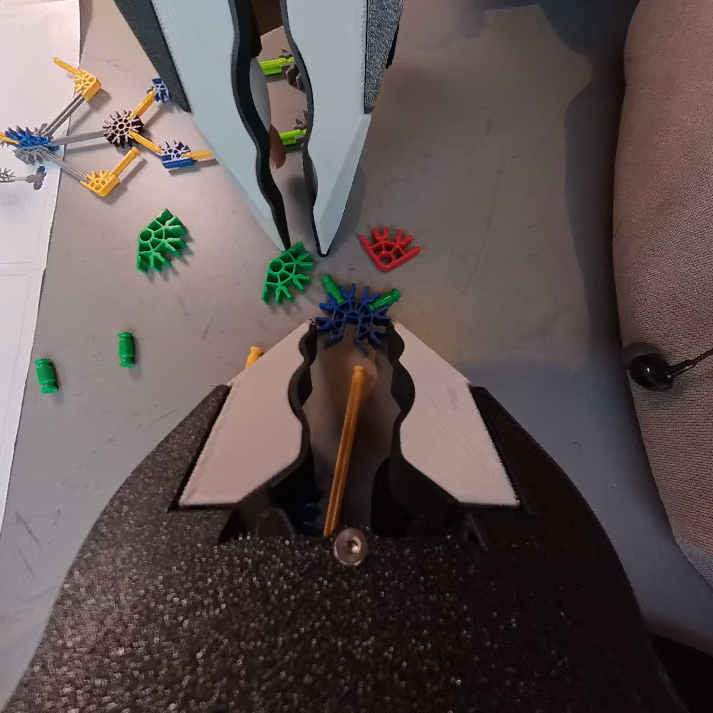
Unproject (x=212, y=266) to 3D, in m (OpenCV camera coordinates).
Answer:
(-0.080, -0.050, 0.166)

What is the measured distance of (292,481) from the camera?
0.225ft

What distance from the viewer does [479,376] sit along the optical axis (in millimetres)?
150

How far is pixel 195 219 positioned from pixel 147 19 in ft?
0.279

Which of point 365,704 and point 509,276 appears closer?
point 365,704

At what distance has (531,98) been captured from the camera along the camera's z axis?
181mm

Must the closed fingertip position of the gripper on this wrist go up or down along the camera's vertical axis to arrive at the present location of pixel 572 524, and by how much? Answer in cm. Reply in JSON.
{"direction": "down", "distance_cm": 4.8}

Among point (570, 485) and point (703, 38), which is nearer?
point (570, 485)

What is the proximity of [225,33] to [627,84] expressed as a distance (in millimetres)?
193

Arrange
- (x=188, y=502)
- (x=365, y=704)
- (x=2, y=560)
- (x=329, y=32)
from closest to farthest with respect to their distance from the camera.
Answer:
(x=365, y=704) → (x=188, y=502) → (x=329, y=32) → (x=2, y=560)

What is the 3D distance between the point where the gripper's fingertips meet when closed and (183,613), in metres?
0.123

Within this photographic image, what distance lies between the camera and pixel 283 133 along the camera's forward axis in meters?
0.174

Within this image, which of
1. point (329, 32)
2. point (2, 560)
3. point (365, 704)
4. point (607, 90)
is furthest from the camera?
point (607, 90)

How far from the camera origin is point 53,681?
1.61 inches

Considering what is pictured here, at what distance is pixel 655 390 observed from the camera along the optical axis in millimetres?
117

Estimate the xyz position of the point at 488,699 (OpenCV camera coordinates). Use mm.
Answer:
(16, 43, 37)

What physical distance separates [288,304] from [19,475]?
0.506 ft

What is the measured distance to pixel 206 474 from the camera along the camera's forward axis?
0.068 meters

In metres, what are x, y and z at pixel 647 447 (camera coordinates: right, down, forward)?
(0.127, 0.040, 0.131)

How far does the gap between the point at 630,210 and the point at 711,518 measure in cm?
12.7

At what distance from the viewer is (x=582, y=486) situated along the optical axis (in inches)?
5.46

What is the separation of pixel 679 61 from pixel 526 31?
0.115 metres

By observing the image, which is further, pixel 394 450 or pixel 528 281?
pixel 528 281

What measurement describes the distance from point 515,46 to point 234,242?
214 mm

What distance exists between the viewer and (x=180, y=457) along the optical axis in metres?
0.072

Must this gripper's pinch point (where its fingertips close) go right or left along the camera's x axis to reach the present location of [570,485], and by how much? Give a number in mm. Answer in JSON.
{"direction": "right", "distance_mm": 47}

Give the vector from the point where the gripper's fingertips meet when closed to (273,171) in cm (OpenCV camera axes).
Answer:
(-4.9, -9.5, 2.4)
